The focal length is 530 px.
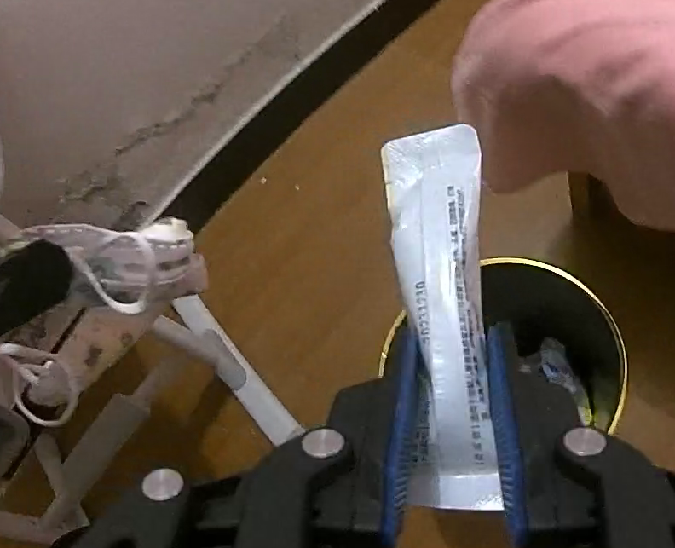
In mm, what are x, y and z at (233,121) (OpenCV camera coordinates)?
(-214, -294, 999)

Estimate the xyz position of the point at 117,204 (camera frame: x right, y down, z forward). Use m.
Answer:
(-0.432, -0.120, 0.946)

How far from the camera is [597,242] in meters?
0.730

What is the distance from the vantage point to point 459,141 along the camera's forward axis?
0.474 ft

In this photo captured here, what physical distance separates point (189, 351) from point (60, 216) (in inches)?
14.58

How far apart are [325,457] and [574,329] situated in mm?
546

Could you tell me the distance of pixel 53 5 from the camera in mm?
647

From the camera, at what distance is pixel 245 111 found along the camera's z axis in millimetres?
1006

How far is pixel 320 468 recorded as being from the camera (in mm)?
78

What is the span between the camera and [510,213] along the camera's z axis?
2.656 feet

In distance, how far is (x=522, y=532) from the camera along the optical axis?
0.067 meters

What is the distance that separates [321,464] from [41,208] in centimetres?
94.9

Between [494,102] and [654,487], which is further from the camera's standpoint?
[494,102]

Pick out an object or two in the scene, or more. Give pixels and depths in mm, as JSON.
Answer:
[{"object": "mask", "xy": [142, 260], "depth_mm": 143}, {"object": "long white plastic sachet", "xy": [438, 239], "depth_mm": 131}]

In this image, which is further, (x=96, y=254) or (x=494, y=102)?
(x=494, y=102)

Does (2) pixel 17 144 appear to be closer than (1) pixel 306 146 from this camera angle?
Yes

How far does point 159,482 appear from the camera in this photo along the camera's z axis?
0.075 m

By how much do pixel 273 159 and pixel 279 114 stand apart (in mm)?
94
